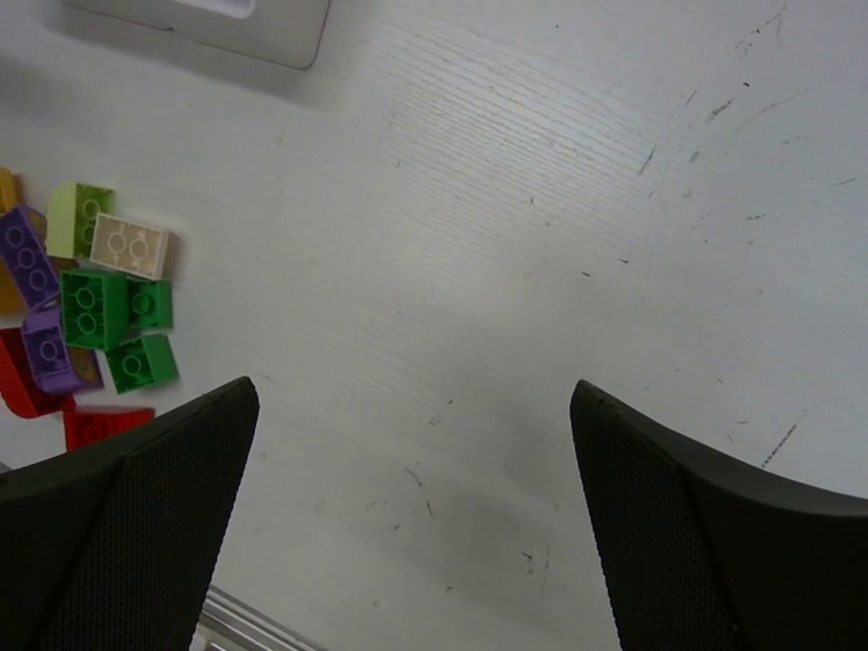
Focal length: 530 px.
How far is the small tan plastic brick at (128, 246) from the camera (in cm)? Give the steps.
Actual size ≈ 3.1 cm
Endpoints: (122, 270), (135, 223)
Size in pixels = √((135 − 122)² + (270 − 223)²) = 49 px
Depth = focal length × actual size / size in pixels = 530 × 3.1 / 49 = 33.5 cm
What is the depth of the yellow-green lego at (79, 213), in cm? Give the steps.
Actual size ≈ 4.7 cm
Endpoints: (72, 258), (85, 185)
Size in pixels = √((85 − 72)² + (258 − 185)²) = 74 px
Depth = focal length × actual size / size in pixels = 530 × 4.7 / 74 = 33.7 cm
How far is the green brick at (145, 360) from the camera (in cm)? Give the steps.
Actual size ≈ 3.9 cm
Endpoints: (110, 371), (171, 354)
Size in pixels = √((171 − 110)² + (371 − 354)²) = 63 px
Depth = focal length × actual size / size in pixels = 530 × 3.9 / 63 = 32.8 cm
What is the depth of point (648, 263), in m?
0.296
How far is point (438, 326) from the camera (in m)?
0.321
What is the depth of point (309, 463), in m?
0.346
